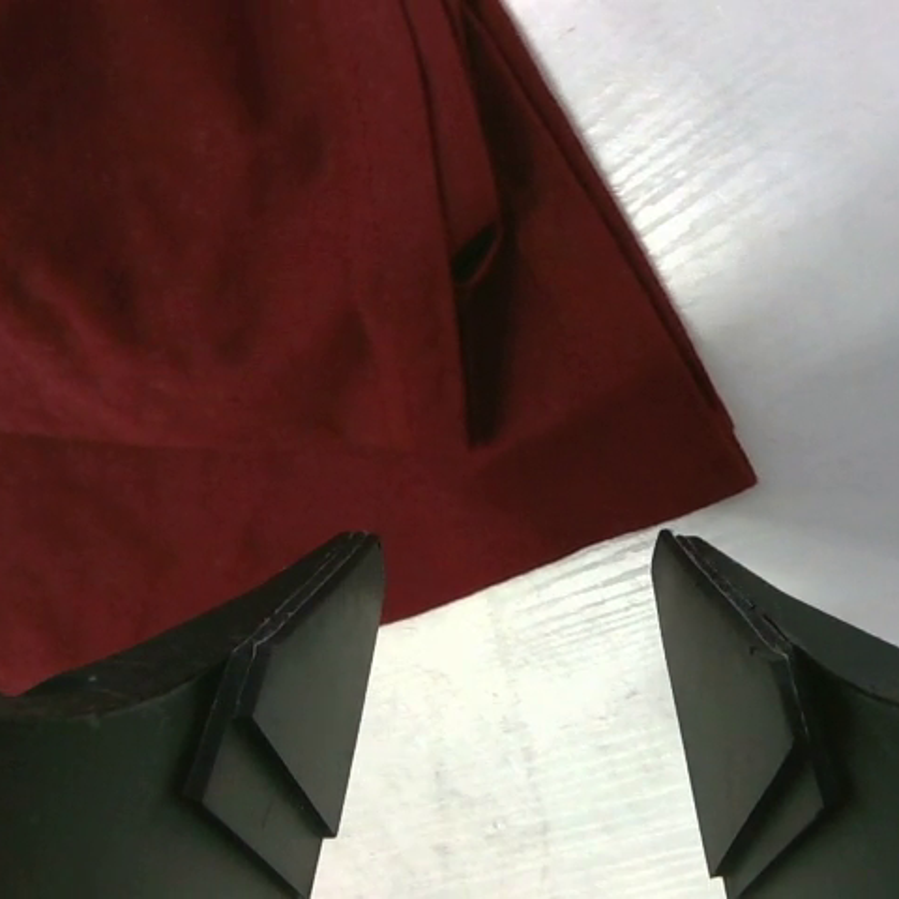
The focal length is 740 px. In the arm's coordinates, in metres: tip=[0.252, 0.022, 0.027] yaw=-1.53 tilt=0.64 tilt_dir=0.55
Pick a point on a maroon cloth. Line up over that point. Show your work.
Maroon cloth: pixel (287, 272)
Where the gripper would land: (540, 498)
Gap right in the picture ≈ -0.061 m
Gap up in the picture ≈ 0.050 m
Picture right, in the arm's axes = (cos(yaw), sin(yaw)) = (cos(-1.53), sin(-1.53)) = (0.041, -0.999)
Picture up, in the arm's axes = (-sin(yaw), cos(yaw)) = (0.999, 0.041)
Move = gap right * picture right + gap up * picture up = -0.061 * (0.041, -0.999) + 0.050 * (0.999, 0.041) = (0.047, 0.063) m
Target = tip + move = (0.252, 0.022) + (0.047, 0.063) = (0.299, 0.085) m
Distance to move = sqrt(0.047^2 + 0.063^2) = 0.079 m
Lined up to begin with (within 0.02 m)? 0.079 >= 0.02, so no
